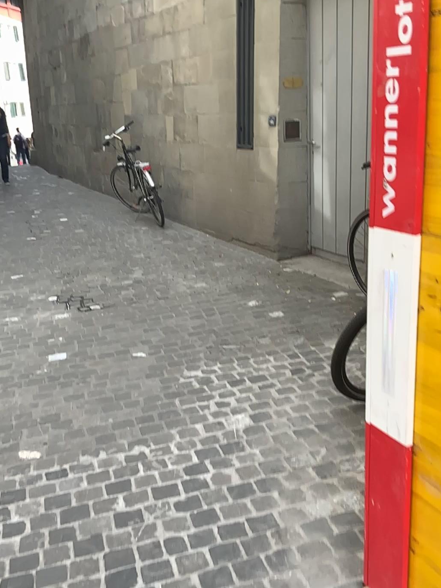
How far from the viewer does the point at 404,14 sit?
4.47 ft

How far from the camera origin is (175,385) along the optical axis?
3607 millimetres

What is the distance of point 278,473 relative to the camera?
269 cm

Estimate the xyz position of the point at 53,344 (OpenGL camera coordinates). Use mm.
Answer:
(-1075, -322, -4425)

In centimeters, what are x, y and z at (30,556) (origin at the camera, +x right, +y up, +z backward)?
(-65, -90, -232)

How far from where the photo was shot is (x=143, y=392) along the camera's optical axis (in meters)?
3.56

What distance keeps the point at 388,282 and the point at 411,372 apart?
0.21m

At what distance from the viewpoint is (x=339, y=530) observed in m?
2.31

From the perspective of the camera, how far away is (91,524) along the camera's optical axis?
2.47 metres

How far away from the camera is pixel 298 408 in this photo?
3232 millimetres

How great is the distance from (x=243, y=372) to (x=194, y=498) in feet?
3.96

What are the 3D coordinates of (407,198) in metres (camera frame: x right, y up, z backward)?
(0.39, 0.20, -1.43)

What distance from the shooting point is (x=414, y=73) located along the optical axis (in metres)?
1.36

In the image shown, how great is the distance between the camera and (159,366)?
3.91 m
